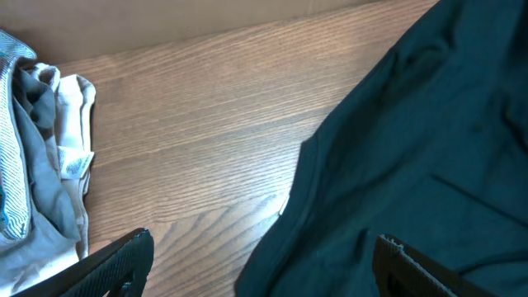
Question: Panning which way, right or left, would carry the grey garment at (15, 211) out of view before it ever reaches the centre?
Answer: right

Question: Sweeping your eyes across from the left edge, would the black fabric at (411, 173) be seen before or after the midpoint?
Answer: after

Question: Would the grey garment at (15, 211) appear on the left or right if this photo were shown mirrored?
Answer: right

